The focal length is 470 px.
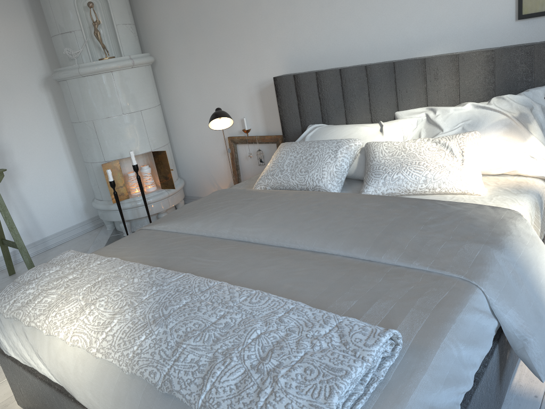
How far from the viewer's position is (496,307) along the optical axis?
4.33 feet

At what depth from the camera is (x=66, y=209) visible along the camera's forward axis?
4.00 metres

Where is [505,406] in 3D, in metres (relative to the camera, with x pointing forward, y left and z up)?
(1.57, -0.77, -0.64)

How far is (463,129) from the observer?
2.23 m

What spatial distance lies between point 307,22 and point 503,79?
4.11 ft

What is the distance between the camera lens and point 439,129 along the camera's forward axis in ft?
7.68

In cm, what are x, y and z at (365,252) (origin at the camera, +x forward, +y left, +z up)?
(153, -30, -13)

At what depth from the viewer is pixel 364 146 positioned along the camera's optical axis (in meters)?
2.38

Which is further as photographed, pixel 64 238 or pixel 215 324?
pixel 64 238

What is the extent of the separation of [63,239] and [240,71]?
2.04 metres

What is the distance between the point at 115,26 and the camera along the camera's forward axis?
3413mm

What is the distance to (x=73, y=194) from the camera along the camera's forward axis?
13.2 ft

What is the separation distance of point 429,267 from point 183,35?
2.94 metres

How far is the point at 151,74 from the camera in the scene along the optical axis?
372 centimetres

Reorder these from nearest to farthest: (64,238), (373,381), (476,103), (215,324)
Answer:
1. (373,381)
2. (215,324)
3. (476,103)
4. (64,238)

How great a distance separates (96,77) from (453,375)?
3143 mm

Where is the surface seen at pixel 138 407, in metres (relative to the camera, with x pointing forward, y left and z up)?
(1.16, 0.33, -0.48)

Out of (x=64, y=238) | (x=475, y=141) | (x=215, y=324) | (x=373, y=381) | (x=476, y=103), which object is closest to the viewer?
(x=373, y=381)

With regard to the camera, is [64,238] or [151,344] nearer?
[151,344]

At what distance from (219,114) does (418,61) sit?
1163mm

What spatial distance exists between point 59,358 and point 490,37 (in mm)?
2369

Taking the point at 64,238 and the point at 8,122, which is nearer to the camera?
the point at 8,122

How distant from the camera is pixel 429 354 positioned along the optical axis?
1.08 metres
